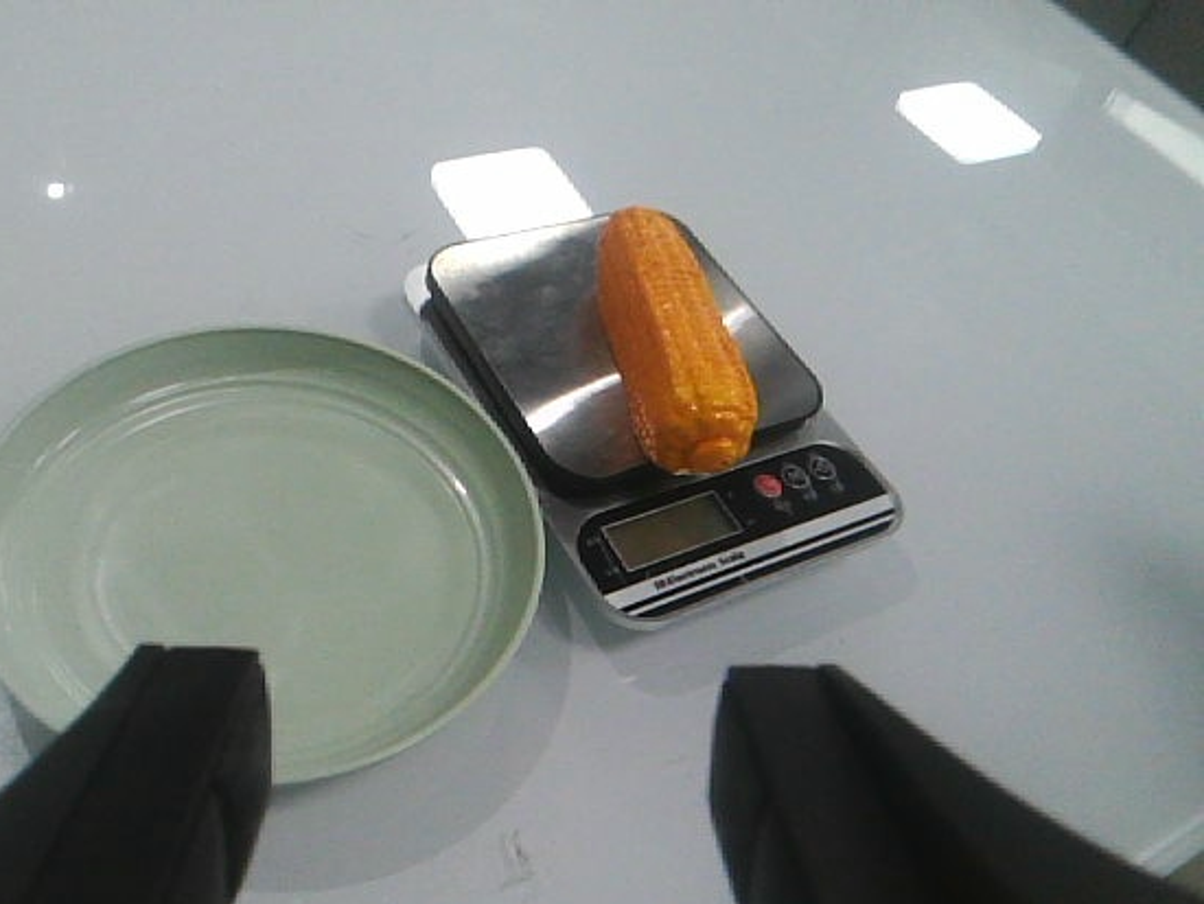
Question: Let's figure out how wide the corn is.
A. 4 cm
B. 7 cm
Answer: A. 4 cm

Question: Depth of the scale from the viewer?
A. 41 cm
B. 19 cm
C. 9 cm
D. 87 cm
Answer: A. 41 cm

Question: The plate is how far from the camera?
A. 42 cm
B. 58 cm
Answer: A. 42 cm

